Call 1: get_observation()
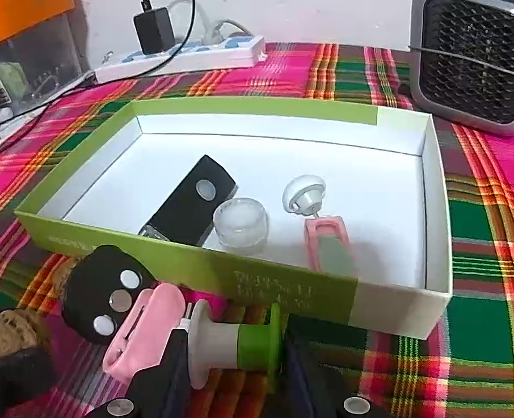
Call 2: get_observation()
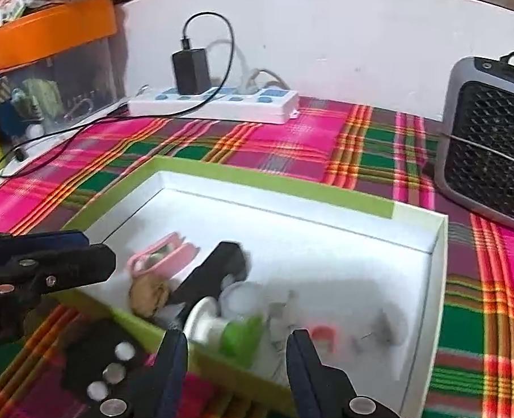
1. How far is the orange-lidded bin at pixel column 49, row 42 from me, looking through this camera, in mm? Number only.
423
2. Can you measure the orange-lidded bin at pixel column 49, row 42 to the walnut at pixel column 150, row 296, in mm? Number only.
470
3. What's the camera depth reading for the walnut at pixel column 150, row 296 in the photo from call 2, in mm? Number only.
179
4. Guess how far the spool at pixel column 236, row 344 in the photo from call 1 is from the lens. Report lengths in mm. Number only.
116
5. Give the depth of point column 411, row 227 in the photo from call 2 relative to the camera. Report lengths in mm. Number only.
225
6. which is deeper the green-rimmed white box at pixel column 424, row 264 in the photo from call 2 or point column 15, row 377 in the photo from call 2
green-rimmed white box at pixel column 424, row 264 in the photo from call 2
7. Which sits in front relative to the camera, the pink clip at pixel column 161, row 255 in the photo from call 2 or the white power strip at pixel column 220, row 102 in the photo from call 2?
pink clip
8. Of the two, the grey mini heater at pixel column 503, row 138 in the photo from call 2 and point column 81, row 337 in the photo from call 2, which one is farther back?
grey mini heater at pixel column 503, row 138 in the photo from call 2
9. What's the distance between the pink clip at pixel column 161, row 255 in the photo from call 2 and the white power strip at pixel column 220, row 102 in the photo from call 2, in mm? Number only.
289
